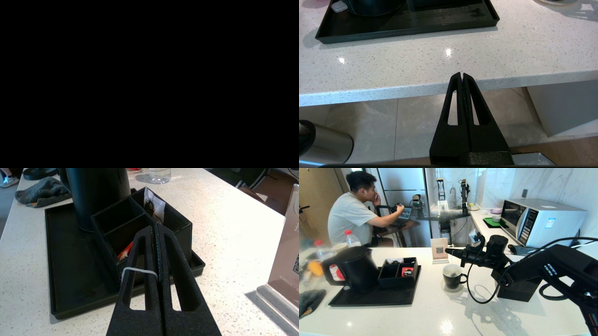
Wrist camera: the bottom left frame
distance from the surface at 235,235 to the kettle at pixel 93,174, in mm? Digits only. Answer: 291
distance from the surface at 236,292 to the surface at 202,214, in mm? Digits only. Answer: 229
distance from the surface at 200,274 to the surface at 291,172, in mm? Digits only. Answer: 1085
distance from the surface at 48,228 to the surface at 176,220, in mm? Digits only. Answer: 328
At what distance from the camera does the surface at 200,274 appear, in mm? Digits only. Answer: 395
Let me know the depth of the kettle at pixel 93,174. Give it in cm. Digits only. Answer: 44.2
